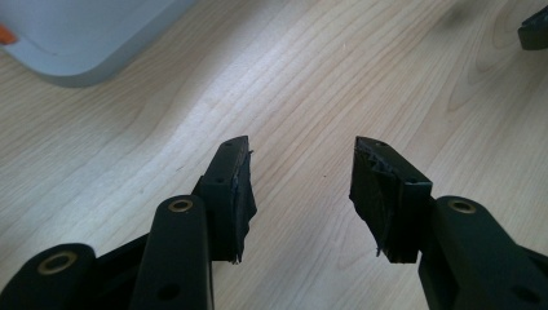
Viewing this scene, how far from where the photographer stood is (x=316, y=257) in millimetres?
146

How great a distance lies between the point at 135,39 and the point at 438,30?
0.198 meters

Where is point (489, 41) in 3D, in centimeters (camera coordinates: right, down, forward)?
(16.2, -8.5, 20.9)

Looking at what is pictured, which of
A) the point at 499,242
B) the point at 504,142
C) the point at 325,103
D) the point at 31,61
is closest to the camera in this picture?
the point at 499,242

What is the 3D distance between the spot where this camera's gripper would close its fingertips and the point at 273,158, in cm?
4.0

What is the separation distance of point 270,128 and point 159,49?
0.071m

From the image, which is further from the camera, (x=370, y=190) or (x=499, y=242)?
(x=370, y=190)

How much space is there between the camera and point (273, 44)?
163mm

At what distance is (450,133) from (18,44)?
237 millimetres

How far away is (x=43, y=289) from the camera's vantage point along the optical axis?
50 millimetres

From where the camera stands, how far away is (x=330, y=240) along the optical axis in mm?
149

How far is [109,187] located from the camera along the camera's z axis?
0.420 feet

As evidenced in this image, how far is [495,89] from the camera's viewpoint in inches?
7.96

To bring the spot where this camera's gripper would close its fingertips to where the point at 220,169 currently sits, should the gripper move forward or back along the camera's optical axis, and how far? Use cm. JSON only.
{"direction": "back", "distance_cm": 2.9}

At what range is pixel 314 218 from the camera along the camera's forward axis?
0.491 feet

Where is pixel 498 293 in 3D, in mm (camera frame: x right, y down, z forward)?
(38, 23, 47)

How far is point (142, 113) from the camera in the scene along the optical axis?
0.138 metres

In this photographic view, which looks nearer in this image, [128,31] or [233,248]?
[233,248]

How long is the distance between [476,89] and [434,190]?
0.278 feet

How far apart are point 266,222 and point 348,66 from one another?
106mm

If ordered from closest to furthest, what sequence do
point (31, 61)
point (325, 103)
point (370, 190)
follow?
point (370, 190) < point (31, 61) < point (325, 103)

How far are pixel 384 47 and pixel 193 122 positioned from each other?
132mm

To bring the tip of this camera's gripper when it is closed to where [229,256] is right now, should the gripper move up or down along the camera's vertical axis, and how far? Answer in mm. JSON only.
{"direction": "down", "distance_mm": 26}

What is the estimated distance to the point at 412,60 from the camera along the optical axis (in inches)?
7.37

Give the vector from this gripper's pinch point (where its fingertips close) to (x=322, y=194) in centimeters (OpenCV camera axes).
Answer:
(1.6, 1.9, 4.2)

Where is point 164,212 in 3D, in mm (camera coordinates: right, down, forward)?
(-27, 14, 70)
